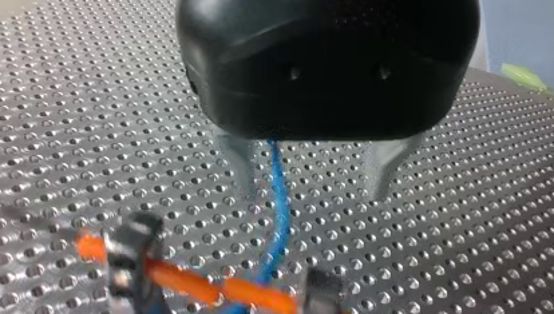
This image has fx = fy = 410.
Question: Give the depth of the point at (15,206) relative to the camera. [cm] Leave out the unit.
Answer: 26.4

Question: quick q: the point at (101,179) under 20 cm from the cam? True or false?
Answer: False.

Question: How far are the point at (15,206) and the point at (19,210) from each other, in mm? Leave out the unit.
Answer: 5

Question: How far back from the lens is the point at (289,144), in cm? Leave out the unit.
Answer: 37.8

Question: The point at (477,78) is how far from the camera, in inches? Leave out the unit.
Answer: 24.4

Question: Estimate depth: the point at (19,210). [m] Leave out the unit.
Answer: 0.262

